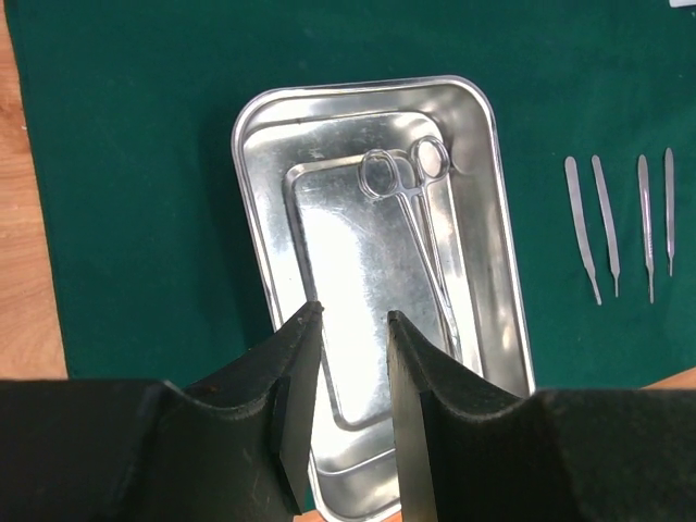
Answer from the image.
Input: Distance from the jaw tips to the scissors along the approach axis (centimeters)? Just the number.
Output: 13.8
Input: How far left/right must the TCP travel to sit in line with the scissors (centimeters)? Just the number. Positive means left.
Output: -2.5
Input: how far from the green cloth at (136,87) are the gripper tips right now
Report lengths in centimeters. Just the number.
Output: 17.4
